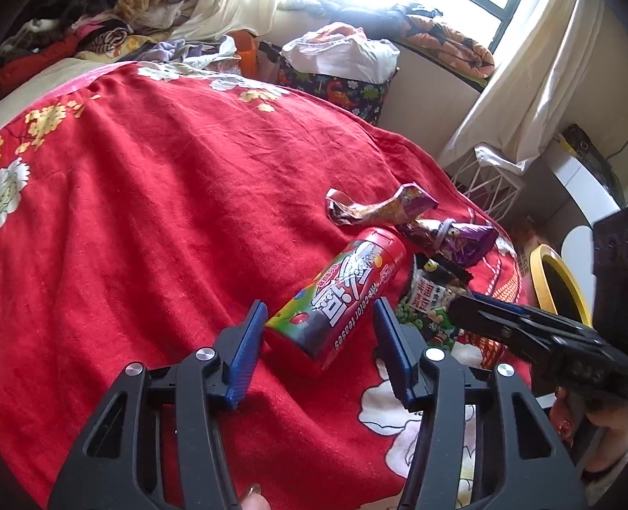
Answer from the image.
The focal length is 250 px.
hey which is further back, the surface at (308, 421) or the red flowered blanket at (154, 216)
red flowered blanket at (154, 216)
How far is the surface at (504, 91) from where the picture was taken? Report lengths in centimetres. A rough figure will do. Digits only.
72
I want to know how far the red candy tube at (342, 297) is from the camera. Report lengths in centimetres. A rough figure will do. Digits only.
11
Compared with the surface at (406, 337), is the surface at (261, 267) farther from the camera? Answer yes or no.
Yes.
